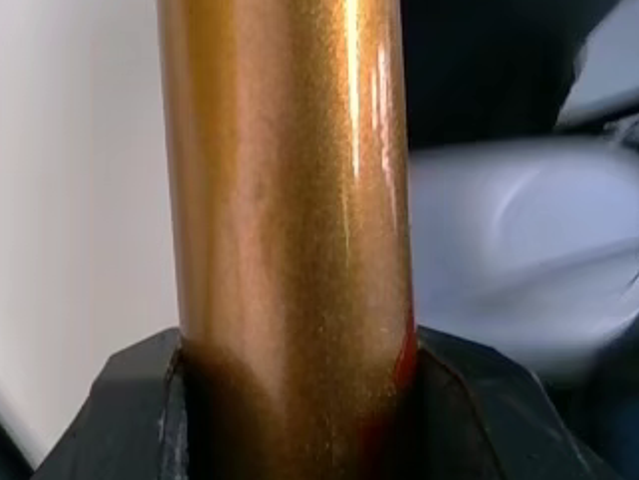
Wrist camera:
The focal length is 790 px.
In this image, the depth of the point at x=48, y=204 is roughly 14.0 cm.
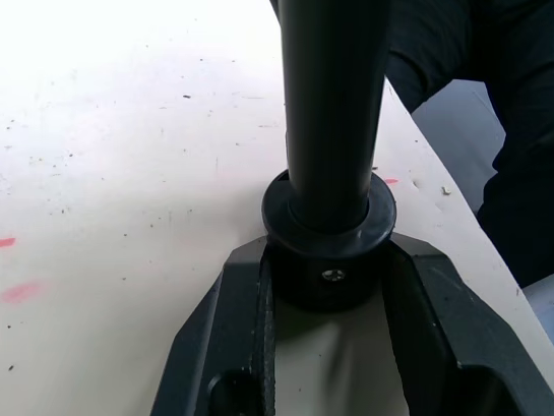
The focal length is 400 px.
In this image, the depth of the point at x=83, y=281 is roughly 9.8 cm.
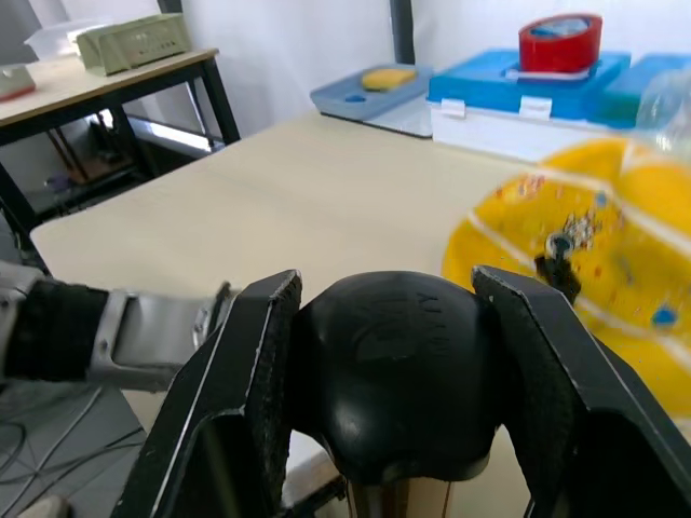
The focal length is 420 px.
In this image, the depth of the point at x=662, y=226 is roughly 20.6 cm.
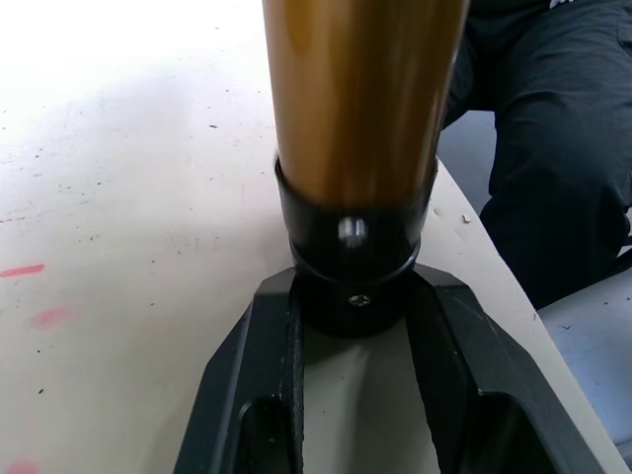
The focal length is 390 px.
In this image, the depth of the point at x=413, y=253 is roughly 7.7 cm.
